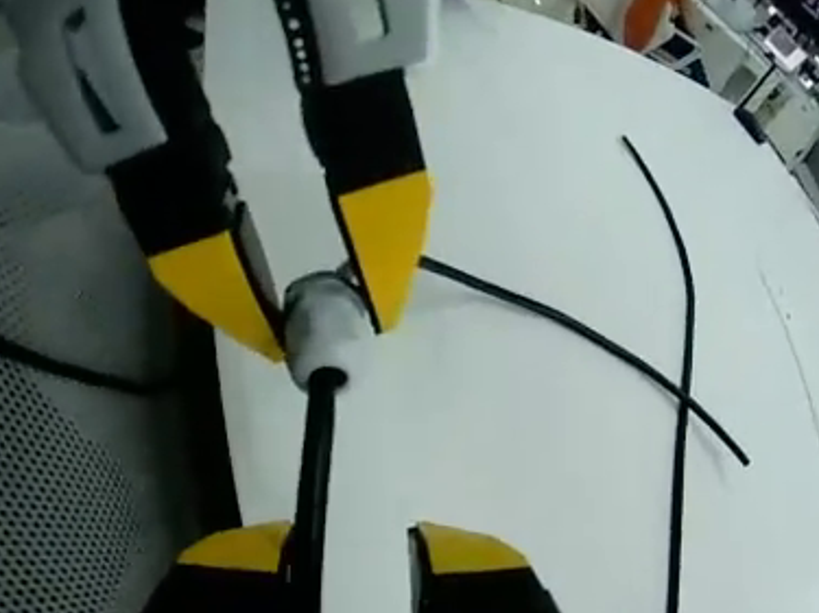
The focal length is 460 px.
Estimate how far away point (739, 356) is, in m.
0.305
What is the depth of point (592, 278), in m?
0.288
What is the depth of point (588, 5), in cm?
191.7
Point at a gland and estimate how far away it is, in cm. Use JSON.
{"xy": [319, 328], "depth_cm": 10.7}
